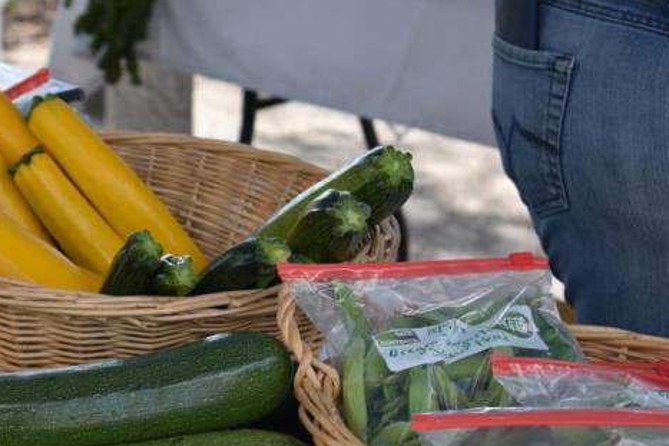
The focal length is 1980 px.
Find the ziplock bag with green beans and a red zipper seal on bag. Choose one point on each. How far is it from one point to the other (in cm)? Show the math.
Ziplock bag with green beans: pixel (424, 337), depth ≈ 123.3 cm
Red zipper seal on bag: pixel (410, 267), depth ≈ 130.1 cm
Gap across the image ≈ 4.4 cm
Depth gap = 130.1 − 123.3 = 6.8 cm
Total distance = √(gap across the image² + depth gap²) = √(4.4² + 6.8²) = 8.1 cm
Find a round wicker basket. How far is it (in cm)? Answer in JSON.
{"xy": [88, 321], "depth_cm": 132.6}
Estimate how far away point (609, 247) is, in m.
1.627
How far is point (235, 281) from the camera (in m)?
1.347
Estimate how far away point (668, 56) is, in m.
1.538
